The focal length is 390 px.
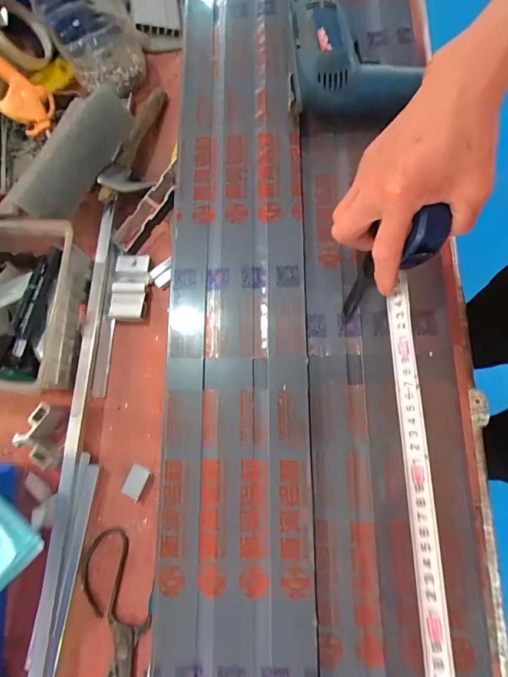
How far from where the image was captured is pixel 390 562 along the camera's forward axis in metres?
0.33

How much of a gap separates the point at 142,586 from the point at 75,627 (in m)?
0.09

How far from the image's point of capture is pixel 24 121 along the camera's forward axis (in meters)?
0.52

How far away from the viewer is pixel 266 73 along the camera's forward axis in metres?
0.45

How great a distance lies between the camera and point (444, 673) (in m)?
0.26

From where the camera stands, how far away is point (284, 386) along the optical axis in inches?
14.37

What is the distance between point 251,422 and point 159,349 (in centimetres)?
17.2

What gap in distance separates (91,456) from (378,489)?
1.025 ft

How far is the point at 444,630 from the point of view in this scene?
0.26m

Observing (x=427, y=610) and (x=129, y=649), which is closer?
(x=427, y=610)

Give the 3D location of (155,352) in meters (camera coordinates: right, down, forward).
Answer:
(-0.121, 0.017, 0.472)

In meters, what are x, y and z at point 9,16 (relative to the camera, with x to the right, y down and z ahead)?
(-0.342, -0.449, 0.541)

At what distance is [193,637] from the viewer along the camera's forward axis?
0.32 m

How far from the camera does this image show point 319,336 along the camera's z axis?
38.3 centimetres

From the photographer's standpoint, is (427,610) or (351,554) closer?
(427,610)

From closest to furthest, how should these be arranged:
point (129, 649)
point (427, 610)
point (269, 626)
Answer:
1. point (427, 610)
2. point (269, 626)
3. point (129, 649)

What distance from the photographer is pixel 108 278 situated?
1.617 ft

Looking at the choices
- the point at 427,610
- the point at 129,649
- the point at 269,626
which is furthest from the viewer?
the point at 129,649

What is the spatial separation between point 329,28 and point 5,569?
0.56 metres

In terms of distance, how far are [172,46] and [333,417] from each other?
57.9 cm

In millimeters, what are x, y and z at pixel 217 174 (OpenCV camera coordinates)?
(-40, -179, 421)

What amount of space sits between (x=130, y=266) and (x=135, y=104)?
11.04 inches

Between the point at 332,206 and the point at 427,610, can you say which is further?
the point at 332,206
